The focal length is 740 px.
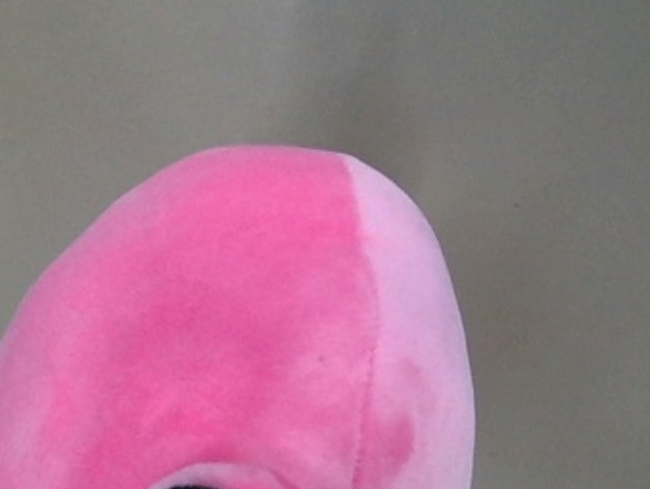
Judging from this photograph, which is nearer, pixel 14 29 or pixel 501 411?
pixel 14 29

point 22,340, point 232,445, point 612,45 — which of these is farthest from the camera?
point 612,45

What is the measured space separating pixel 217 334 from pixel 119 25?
1.293 feet

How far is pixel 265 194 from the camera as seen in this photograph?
181 mm

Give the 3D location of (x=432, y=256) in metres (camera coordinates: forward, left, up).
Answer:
(0.191, -0.027, -0.003)

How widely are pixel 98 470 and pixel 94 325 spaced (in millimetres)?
34

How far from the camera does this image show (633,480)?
56.2 centimetres

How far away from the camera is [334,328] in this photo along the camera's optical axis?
0.515ft

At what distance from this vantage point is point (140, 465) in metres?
0.14

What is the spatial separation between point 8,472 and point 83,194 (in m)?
0.40

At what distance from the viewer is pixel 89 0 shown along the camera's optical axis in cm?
49.8

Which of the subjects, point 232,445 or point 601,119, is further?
point 601,119

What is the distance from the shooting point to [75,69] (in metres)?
0.51

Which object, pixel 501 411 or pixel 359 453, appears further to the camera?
pixel 501 411

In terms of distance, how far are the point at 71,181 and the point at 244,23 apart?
0.535 ft

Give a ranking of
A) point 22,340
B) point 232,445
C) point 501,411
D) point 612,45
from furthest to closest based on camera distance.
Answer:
point 501,411 → point 612,45 → point 22,340 → point 232,445

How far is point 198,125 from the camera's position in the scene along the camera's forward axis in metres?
0.51

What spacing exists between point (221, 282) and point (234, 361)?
0.066 feet

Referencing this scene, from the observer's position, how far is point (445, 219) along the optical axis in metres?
0.52

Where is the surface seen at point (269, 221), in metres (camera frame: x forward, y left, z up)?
(0.175, 0.013, 0.005)

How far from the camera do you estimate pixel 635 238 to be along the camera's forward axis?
51.7 cm

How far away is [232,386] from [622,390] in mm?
466

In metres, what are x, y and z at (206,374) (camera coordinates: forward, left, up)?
(0.154, 0.025, -0.028)
